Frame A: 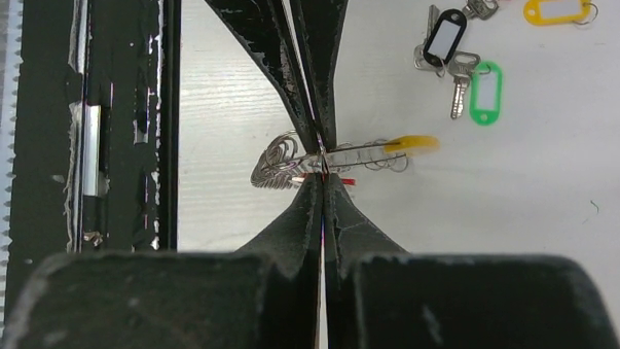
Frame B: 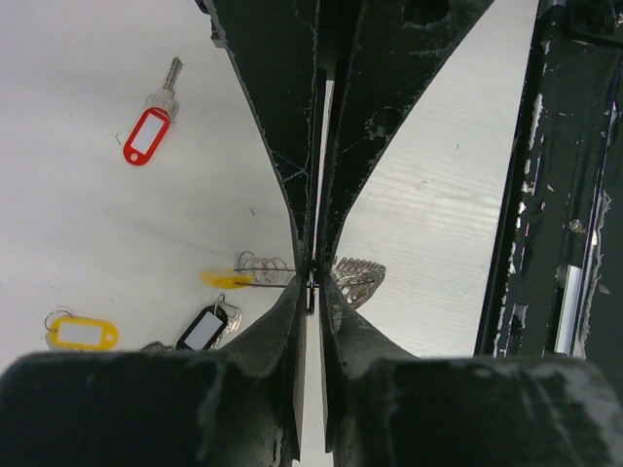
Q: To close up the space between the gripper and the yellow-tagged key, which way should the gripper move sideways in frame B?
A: left
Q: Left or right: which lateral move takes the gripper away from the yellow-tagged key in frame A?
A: left
